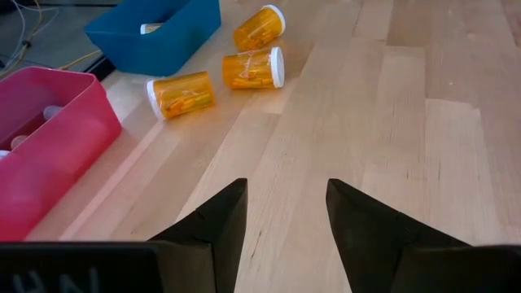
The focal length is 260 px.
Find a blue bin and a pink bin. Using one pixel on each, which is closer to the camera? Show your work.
Blue bin: pixel (152, 54), depth ≈ 35.0 cm
Pink bin: pixel (42, 167), depth ≈ 23.4 cm
Compare the depths: 23.4 < 35.0
Closer: pink bin
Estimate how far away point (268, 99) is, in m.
0.319
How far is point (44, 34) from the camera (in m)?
2.588
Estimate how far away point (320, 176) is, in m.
0.238
